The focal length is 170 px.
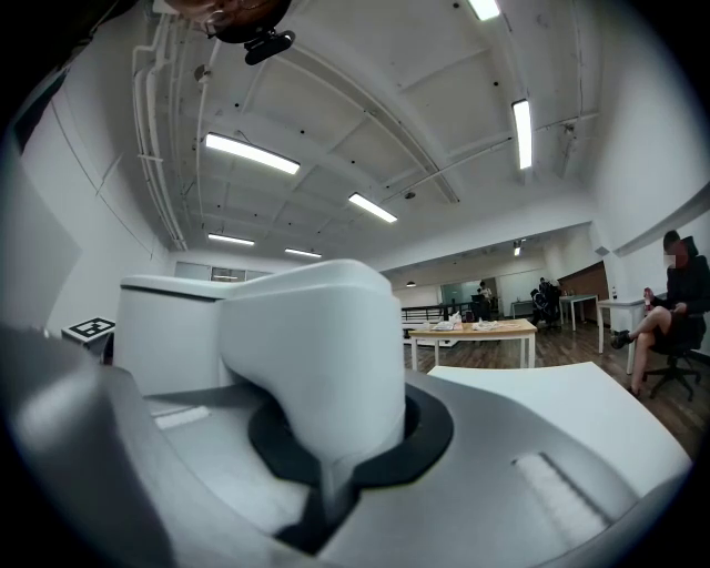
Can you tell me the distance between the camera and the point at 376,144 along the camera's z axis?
7.167 ft

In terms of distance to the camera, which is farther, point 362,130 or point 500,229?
point 500,229

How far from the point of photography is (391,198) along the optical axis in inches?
115.75

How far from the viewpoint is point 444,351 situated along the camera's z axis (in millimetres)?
3015

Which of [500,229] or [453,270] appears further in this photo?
[453,270]

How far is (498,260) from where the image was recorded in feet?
15.469

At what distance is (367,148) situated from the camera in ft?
7.395

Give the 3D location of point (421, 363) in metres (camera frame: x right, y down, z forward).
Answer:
(1.014, 1.390, 2.533)

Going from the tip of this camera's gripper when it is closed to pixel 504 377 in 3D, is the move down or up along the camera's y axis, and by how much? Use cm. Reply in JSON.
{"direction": "down", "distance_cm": 24.1}

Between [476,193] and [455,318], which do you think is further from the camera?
[476,193]

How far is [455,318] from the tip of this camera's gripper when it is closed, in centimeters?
173.8

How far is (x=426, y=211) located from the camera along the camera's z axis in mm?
3857

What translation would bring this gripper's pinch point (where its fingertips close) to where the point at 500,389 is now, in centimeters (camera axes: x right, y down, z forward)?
(37.3, 23.3, 20.4)

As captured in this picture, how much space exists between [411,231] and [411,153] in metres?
2.200

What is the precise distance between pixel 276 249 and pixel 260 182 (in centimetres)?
280.8

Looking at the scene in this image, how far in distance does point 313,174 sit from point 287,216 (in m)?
1.881

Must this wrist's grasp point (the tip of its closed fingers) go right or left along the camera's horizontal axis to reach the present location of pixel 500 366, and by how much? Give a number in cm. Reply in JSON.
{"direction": "right", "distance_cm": 190.8}

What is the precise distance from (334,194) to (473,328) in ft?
11.749

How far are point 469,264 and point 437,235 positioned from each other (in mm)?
2282

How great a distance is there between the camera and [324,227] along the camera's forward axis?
5115mm

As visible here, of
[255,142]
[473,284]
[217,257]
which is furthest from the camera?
[473,284]

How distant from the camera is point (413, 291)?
5.574 meters

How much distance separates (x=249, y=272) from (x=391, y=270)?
433.8cm

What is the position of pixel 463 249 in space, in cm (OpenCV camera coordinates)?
(222.5, -67.4, 325.5)

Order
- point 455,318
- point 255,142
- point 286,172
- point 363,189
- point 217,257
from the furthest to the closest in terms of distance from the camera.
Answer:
1. point 217,257
2. point 363,189
3. point 286,172
4. point 255,142
5. point 455,318

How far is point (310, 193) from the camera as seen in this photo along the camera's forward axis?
3.396m

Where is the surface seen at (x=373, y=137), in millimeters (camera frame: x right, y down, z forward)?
(194, -2139, 2043)
